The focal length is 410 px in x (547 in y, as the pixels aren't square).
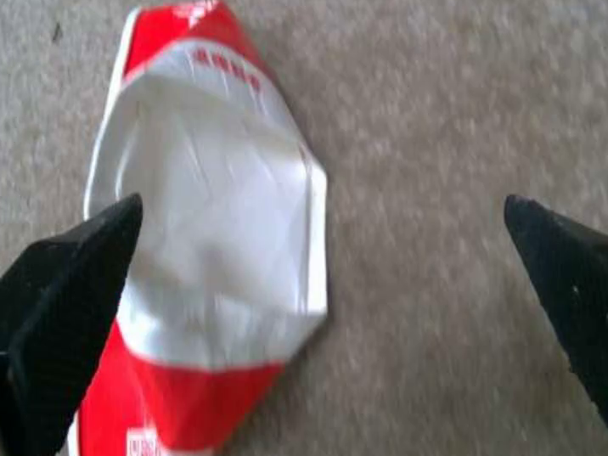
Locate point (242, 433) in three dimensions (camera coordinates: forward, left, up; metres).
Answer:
(0.177, 0.026, -0.065)

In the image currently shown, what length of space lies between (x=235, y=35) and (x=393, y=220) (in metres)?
0.09

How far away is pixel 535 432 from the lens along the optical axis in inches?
6.59

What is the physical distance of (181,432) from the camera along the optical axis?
0.14 metres

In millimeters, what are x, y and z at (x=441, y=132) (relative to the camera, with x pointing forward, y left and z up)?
(189, -62, 33)

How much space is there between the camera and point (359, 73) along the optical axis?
0.649ft

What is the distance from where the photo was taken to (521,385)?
170mm

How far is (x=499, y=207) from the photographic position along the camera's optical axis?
0.18m

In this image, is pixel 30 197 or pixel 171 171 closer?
pixel 171 171

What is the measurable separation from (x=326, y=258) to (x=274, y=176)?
0.04 m

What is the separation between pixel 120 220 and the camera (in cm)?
10.4

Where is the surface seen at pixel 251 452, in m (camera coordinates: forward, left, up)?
(0.176, 0.022, -0.070)

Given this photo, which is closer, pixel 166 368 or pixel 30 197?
pixel 166 368

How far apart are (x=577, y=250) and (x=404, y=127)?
10.7 cm

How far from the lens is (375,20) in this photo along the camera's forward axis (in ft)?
0.66

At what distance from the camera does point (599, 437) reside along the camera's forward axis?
165mm

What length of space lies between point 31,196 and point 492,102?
0.23 metres

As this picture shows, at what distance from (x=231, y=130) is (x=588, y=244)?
0.389 feet

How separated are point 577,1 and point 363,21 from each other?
9.9cm

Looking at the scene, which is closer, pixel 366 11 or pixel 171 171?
pixel 171 171

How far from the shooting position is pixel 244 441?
17.6cm
